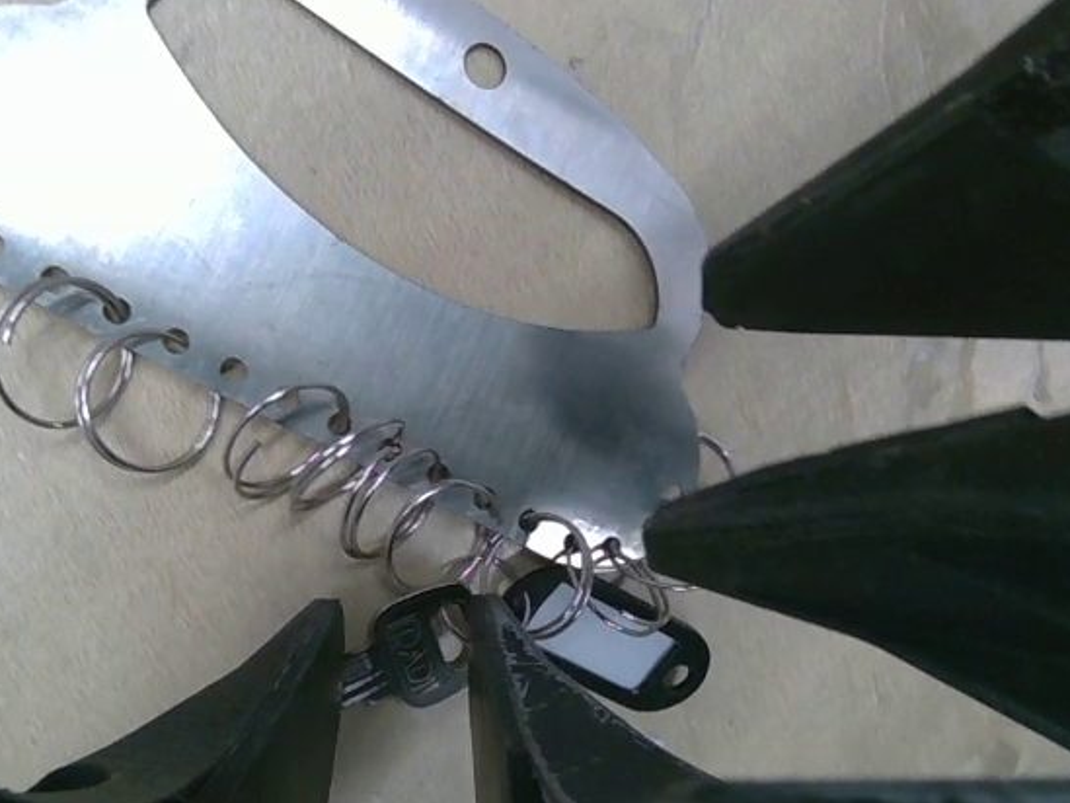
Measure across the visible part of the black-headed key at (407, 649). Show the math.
Physical size ≈ 1.9 cm
Edge pixels: (407, 597), (407, 704)
Size in pixels = 704 - 597 = 107 px
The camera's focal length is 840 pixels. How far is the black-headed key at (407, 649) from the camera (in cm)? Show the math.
Depth = focal length × physical size / size in pixels = 840 × 1.9 / 107 = 14.9 cm
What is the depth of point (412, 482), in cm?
15.4
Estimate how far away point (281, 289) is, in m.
0.14
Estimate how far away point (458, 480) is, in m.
0.16
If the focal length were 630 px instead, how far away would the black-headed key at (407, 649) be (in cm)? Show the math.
Depth = focal length × physical size / size in pixels = 630 × 1.9 / 107 = 11.2 cm
